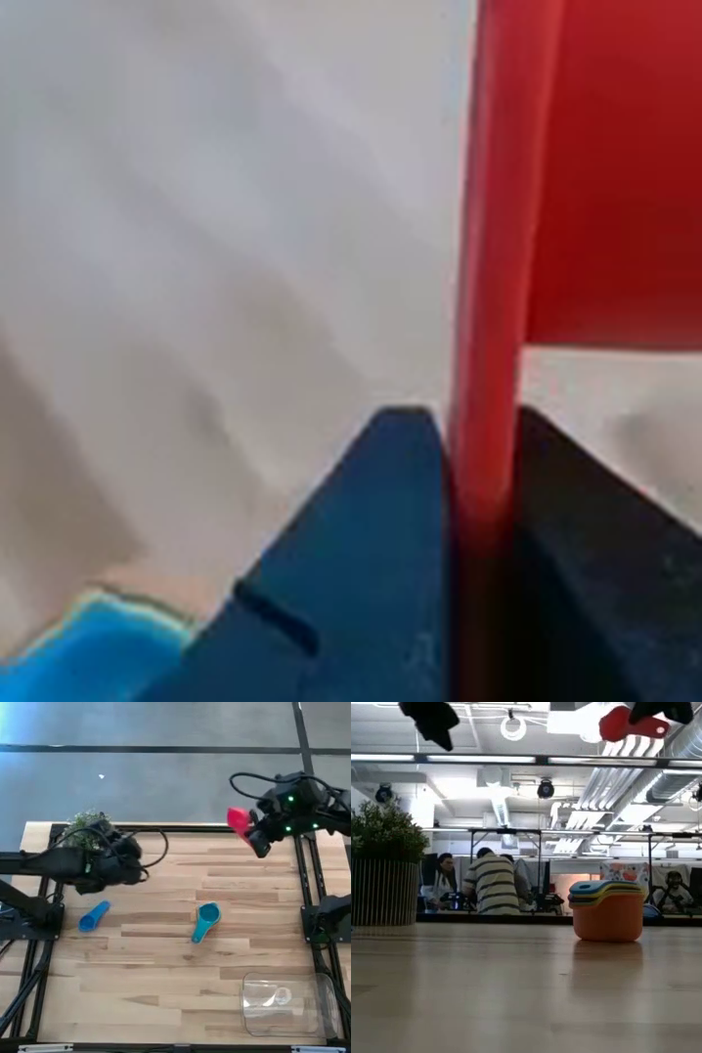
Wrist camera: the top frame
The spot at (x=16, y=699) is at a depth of 16.1 inches.
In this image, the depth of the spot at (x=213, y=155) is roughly 20.3 inches.
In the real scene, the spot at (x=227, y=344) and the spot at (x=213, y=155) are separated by 2.8 inches, point to point.
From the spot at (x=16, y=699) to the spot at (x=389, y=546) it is 13.8 inches.
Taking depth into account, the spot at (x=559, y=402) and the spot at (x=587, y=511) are 15.0 inches apart.
